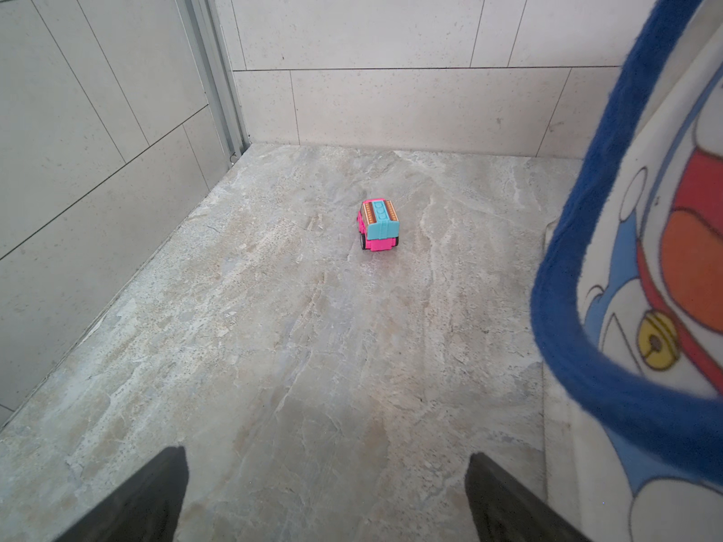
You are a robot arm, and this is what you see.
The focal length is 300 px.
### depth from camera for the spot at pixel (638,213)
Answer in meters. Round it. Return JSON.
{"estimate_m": 0.13}

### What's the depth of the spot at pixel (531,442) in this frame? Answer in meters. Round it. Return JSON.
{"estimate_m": 0.16}

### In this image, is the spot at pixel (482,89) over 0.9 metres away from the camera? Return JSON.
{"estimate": false}

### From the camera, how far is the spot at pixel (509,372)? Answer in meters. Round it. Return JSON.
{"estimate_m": 0.19}

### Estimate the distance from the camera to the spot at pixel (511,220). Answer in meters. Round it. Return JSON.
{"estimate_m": 0.28}

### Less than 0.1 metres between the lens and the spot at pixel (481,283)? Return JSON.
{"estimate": false}

